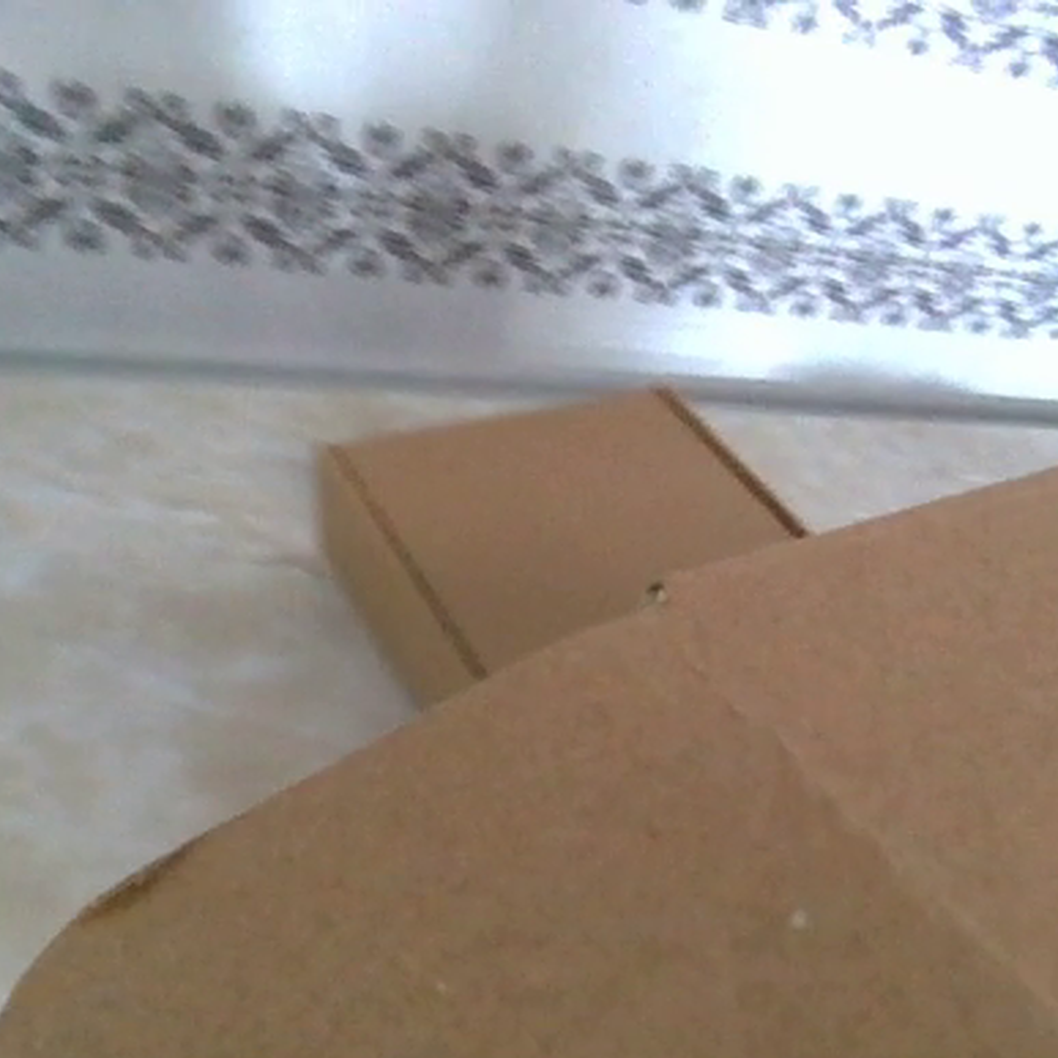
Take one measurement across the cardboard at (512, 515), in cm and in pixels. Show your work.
Physical size ≈ 15.7 cm
Edge pixels: (350, 589), (706, 428)
Size in the image = √((706 - 350)² + (589 - 428)²) = 391 px
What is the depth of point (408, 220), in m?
0.484
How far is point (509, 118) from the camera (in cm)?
46.4
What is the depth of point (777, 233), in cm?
54.2
